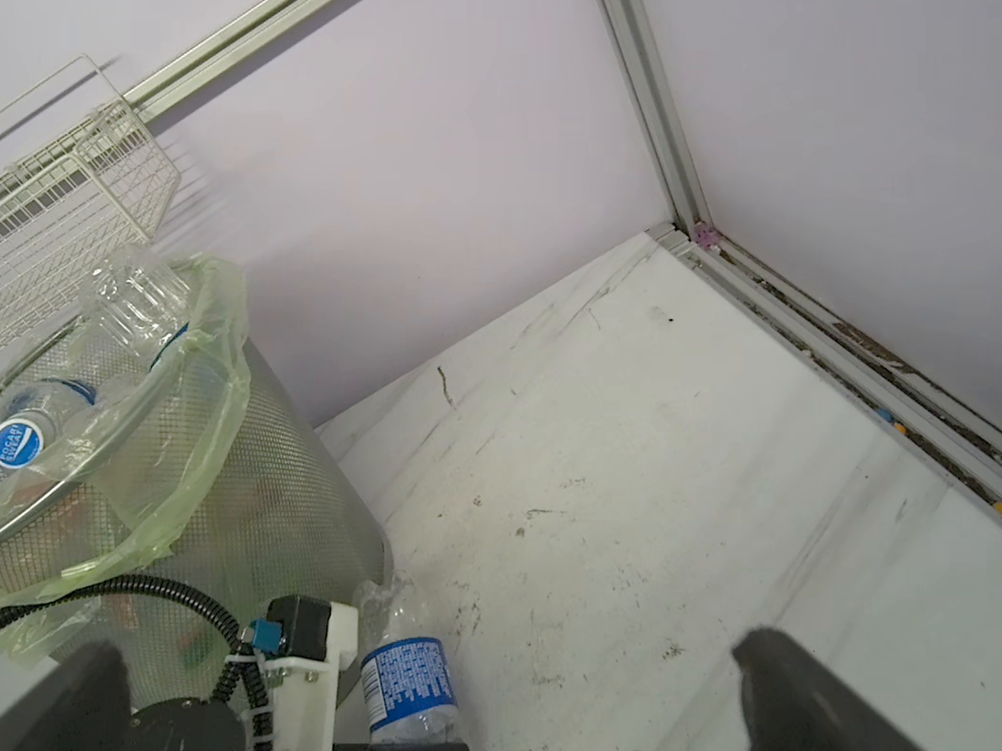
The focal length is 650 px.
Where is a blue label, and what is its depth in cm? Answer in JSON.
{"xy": [407, 669], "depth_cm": 42.3}
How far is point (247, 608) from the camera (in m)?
0.425
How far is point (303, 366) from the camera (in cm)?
76.7
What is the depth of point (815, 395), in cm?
48.3
